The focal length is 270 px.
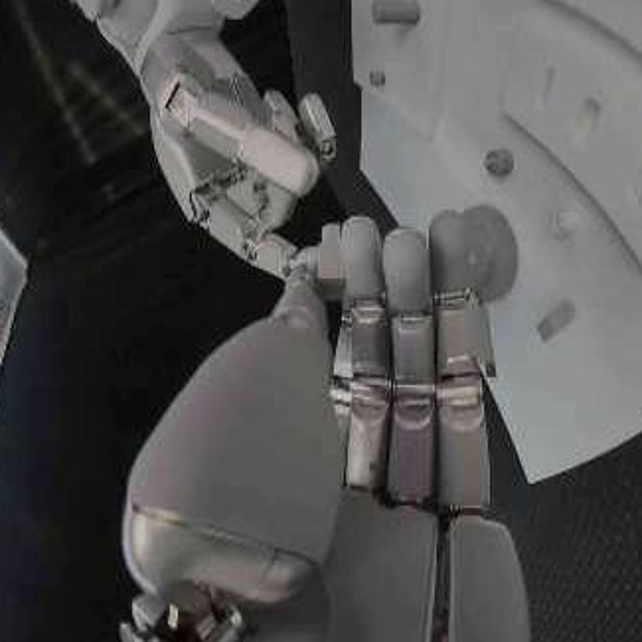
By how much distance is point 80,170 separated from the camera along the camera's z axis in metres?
1.020

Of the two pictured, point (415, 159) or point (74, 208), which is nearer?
point (415, 159)

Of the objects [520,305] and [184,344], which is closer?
[520,305]

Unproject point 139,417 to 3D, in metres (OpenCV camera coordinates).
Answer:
(-0.551, 0.238, 0.677)

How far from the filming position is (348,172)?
46.9 centimetres

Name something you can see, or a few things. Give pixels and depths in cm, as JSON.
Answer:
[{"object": "gear", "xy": [479, 249], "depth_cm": 18.3}]

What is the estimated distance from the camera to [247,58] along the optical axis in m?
0.961

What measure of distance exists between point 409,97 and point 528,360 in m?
0.206

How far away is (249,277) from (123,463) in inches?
24.96

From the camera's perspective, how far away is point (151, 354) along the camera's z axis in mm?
776

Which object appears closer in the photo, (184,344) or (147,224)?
(184,344)

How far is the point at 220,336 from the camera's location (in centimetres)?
78.9

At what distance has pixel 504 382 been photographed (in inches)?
8.15

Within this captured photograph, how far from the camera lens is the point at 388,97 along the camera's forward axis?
24.0 centimetres

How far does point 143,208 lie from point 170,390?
0.943 metres

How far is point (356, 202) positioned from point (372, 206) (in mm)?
68

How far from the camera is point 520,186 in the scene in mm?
145

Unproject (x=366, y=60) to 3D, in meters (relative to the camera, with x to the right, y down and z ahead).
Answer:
(0.056, -0.233, 0.247)
